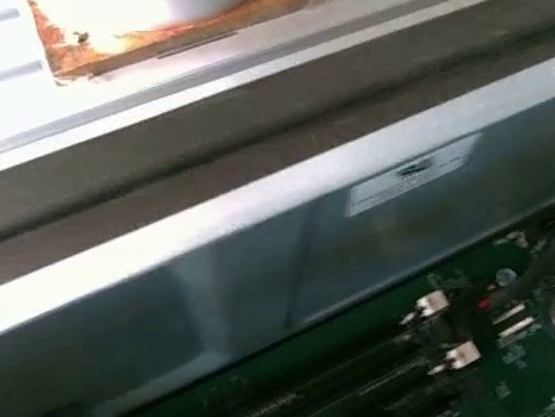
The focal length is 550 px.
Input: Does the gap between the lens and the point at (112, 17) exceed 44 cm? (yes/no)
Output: No
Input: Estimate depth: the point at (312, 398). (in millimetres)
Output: 199 mm
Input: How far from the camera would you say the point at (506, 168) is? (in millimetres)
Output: 149 mm
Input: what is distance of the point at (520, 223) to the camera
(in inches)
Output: 8.9 in
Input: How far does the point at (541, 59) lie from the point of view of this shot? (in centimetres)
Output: 7.9 cm
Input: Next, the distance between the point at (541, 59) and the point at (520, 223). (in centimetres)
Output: 16.2 cm
